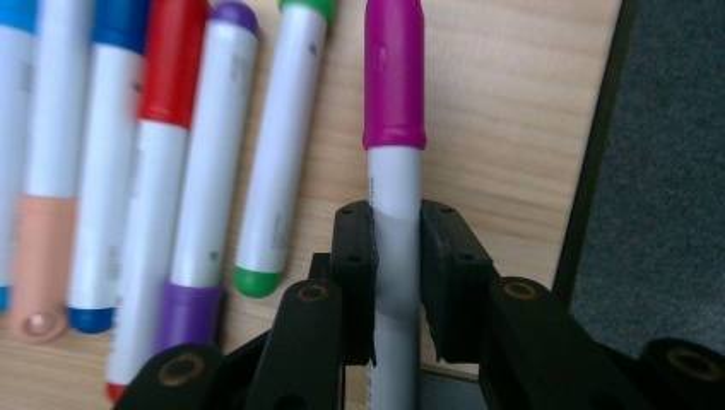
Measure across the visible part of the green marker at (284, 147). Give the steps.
Real size ≈ 1.5 cm
Opposite edges: (257, 143), (304, 151)
Size in pixels = √((304 − 257)² + (151 − 143)²) = 48 px
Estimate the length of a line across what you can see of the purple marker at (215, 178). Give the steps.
Real size ≈ 1.4 cm
Opposite edges: (185, 174), (232, 181)
Size in pixels = √((232 − 185)² + (181 − 174)²) = 48 px
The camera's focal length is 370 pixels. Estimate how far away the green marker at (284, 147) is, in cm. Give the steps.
Depth = focal length × real size ÷ size in pixels = 370 × 1.5 ÷ 48 = 11.6 cm
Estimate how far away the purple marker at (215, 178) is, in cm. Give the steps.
Depth = focal length × real size ÷ size in pixels = 370 × 1.4 ÷ 48 = 10.8 cm
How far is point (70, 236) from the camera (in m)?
0.117
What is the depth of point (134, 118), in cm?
11.6
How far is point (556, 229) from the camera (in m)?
0.125
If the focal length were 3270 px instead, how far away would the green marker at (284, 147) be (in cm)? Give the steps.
Depth = focal length × real size ÷ size in pixels = 3270 × 1.5 ÷ 48 = 102.2 cm
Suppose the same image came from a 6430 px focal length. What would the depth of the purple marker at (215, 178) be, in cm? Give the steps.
Depth = focal length × real size ÷ size in pixels = 6430 × 1.4 ÷ 48 = 187.5 cm
